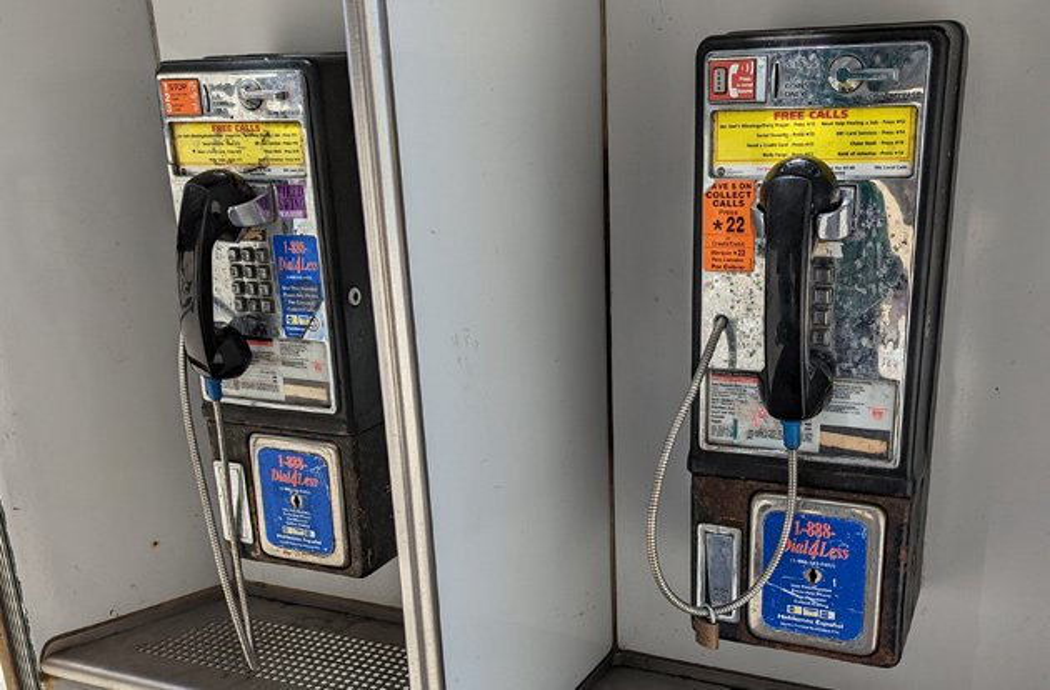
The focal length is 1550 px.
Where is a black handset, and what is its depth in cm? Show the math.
Position in the image: (790, 287)
Edges: (790, 420), (797, 157)
Apparent size = sqrt((797 - 790)^2 + (420 - 157)^2) = 263 px
Real size: about 21.4 cm
Distance from the camera = focal length * real size / apparent size = 1550 * 21.4 / 263 = 126.1 cm
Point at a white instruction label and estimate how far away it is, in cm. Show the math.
Position in the image: (819, 434)
Edges: (705, 410), (894, 424)
Apparent size = sqrt((894 - 705)^2 + (424 - 410)^2) = 190 px
Real size: about 16.0 cm
Distance from the camera = focal length * real size / apparent size = 1550 * 16.0 / 190 = 130.5 cm
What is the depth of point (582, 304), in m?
1.524
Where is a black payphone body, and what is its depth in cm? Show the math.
Position in the image: (817, 332)
Edges: (797, 647), (837, 32)
Apparent size = sqrt((837 - 797)^2 + (647 - 32)^2) = 616 px
Real size: about 51.4 cm
Distance from the camera = focal length * real size / apparent size = 1550 * 51.4 / 616 = 129.3 cm
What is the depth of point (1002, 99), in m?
1.363
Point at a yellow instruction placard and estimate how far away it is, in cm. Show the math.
Position in the image: (815, 139)
Edges: (712, 140), (914, 139)
Apparent size = sqrt((914 - 712)^2 + (140 - 139)^2) = 202 px
Real size: about 16.4 cm
Distance from the camera = focal length * real size / apparent size = 1550 * 16.4 / 202 = 125.8 cm
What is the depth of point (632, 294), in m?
1.567
